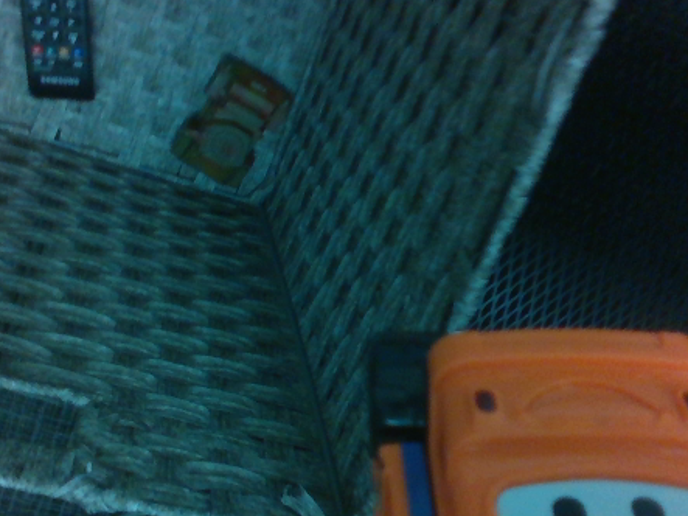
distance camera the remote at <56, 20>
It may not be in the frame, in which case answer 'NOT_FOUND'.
Somewhere near 25.3 inches.
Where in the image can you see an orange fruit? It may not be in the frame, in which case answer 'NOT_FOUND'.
NOT_FOUND
